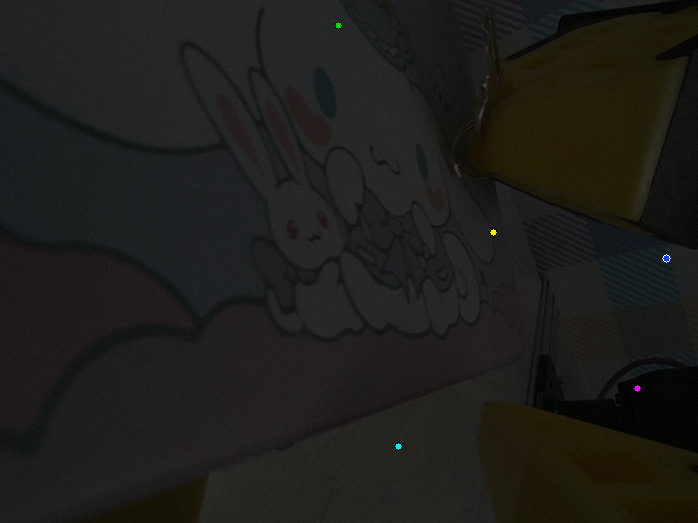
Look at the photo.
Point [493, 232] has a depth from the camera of 5 inches.
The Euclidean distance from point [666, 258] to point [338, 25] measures 28 inches.
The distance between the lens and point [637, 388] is 15 inches.
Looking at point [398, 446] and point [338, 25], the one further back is point [398, 446].
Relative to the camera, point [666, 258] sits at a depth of 24 inches.
